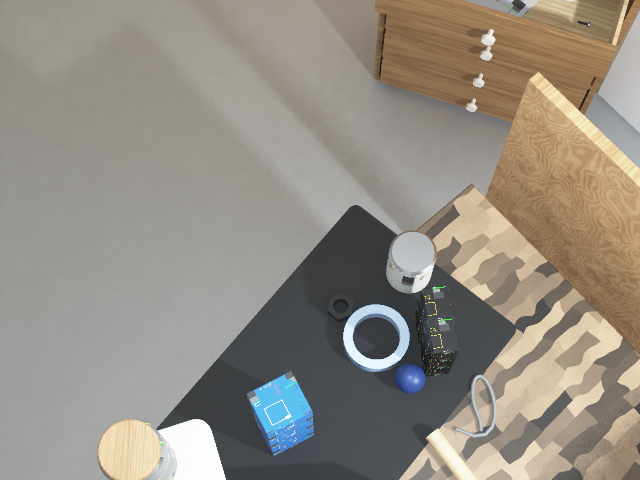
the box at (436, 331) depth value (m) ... 1.66
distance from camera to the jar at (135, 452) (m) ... 1.39
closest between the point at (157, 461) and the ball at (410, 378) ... point at (157, 461)
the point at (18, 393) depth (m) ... 2.63
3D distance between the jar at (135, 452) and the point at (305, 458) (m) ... 0.43
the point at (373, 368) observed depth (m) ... 1.78
